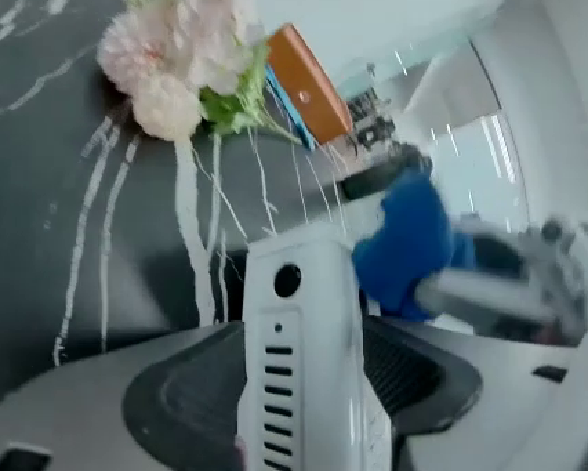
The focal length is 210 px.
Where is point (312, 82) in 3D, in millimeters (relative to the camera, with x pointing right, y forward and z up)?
(33, 330, 287)

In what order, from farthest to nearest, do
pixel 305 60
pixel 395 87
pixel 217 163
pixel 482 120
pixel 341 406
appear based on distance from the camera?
pixel 395 87 > pixel 482 120 > pixel 305 60 > pixel 217 163 > pixel 341 406

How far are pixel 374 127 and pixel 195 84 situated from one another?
12.570ft

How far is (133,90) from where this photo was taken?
0.313 feet

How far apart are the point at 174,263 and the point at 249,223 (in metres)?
0.08

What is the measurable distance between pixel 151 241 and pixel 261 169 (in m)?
0.15

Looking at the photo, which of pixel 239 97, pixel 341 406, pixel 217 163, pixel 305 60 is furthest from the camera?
pixel 305 60

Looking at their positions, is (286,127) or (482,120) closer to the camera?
(286,127)

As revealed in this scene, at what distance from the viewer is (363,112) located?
124.89 inches

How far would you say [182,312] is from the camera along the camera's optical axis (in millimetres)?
120

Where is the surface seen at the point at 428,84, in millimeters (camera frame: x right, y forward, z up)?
(1934, 2208, 2130)

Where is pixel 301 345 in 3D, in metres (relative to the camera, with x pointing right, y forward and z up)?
(0.004, 0.103, -0.057)

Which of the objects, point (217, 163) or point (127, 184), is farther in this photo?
point (217, 163)

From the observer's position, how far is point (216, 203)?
0.17 m

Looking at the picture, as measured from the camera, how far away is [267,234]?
0.688 ft

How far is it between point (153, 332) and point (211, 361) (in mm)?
60

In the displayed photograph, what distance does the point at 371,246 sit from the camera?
0.12 metres

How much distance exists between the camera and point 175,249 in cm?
12.7

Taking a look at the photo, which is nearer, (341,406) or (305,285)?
(341,406)

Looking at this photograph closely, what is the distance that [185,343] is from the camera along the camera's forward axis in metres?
0.07

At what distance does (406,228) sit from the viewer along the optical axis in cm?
10.8

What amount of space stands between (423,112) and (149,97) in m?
3.58

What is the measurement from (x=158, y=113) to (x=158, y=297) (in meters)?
0.11
